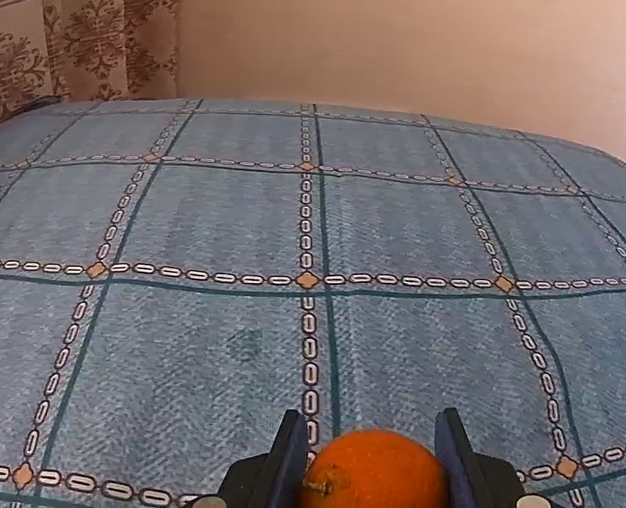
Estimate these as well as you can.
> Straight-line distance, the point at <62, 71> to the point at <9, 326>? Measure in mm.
Approx. 508 millimeters
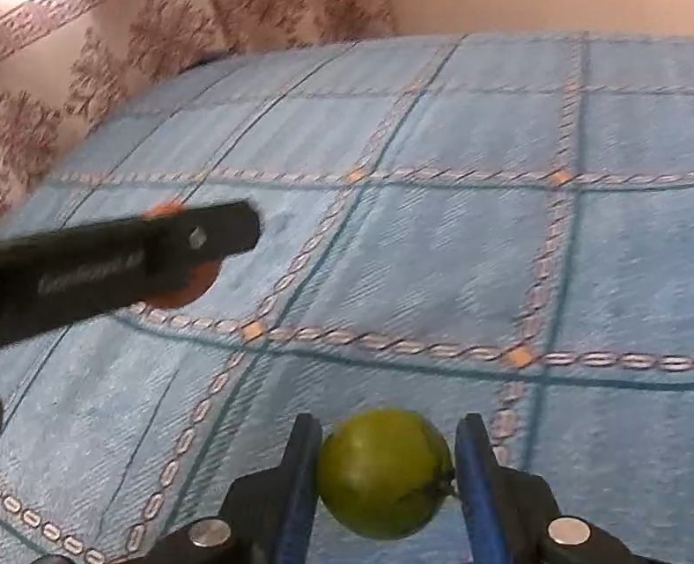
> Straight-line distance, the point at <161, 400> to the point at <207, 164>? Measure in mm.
Approx. 220 millimeters
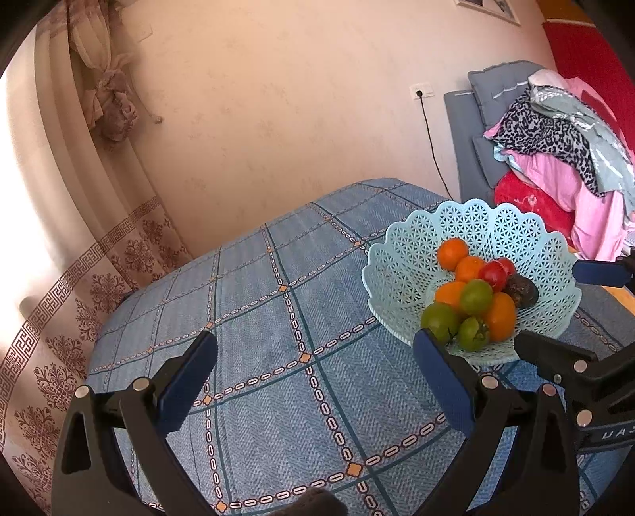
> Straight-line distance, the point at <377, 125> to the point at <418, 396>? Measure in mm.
Approx. 1290 millimeters
